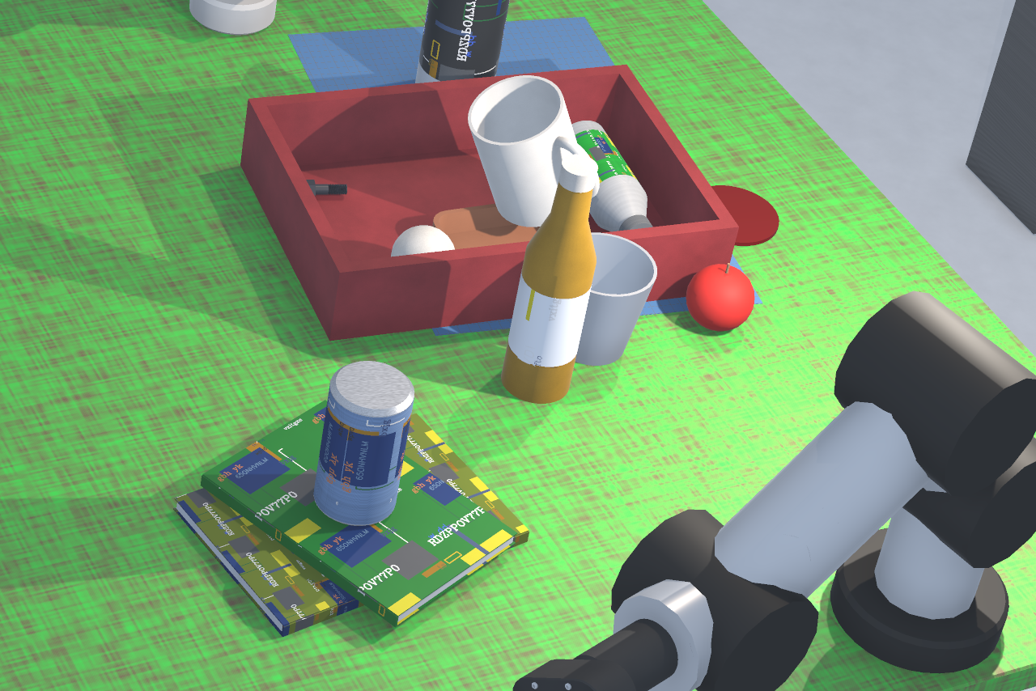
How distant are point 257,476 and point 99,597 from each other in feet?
0.572

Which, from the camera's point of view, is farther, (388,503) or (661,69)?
(661,69)

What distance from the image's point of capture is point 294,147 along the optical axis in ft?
8.923

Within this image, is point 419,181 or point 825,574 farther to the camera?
point 419,181

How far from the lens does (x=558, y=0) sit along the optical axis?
3.038 metres

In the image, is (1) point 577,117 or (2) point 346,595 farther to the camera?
(1) point 577,117

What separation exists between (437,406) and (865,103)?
7.115 ft

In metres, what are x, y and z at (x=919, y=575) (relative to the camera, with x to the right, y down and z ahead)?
(0.315, 0.181, 2.315)

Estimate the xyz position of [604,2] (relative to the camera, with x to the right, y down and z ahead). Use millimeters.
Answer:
(89, -355, 3049)

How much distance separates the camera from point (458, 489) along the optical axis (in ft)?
7.891

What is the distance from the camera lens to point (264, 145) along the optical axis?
8.704ft

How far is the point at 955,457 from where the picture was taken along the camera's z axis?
2.136 m

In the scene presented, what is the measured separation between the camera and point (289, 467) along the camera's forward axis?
2377 millimetres

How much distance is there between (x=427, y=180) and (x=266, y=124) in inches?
6.97

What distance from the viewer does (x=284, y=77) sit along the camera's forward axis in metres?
2.851

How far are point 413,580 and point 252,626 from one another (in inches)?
5.13

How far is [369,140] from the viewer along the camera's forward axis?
2.748 meters
